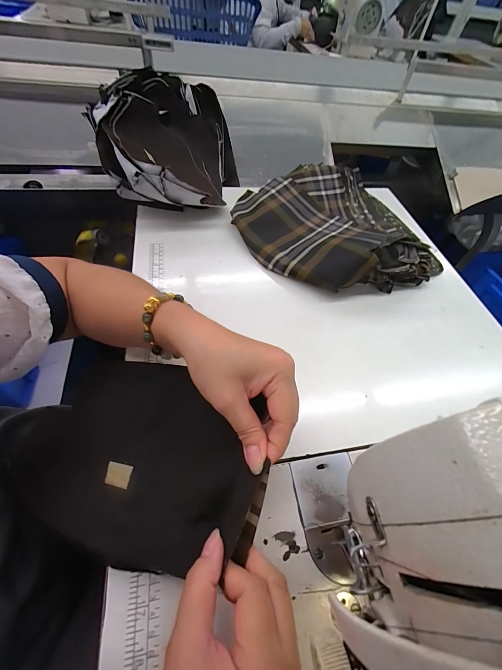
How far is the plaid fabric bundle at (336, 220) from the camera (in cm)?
46.4
